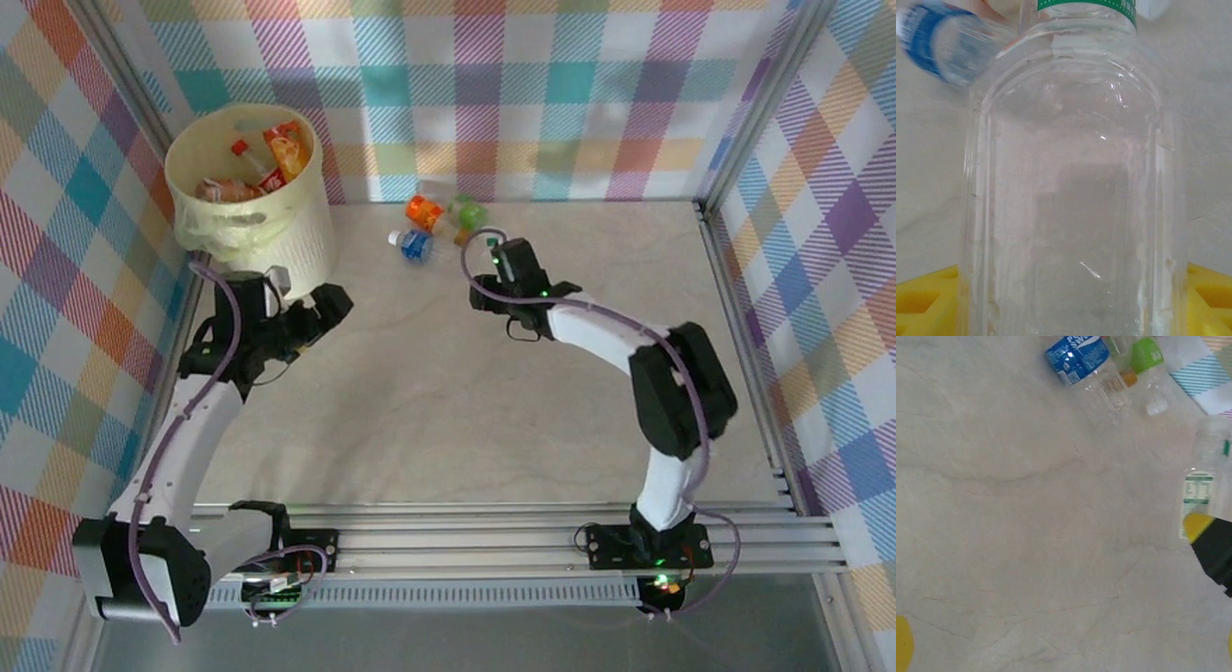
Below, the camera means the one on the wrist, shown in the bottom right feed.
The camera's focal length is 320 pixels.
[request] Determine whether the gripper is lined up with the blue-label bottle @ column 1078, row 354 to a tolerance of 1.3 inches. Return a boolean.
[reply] False
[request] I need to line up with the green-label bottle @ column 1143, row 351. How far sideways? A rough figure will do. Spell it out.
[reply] Right four inches
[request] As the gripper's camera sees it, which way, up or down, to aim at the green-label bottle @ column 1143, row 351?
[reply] Up
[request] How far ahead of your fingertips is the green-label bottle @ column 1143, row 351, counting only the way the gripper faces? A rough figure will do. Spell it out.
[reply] Seventeen inches
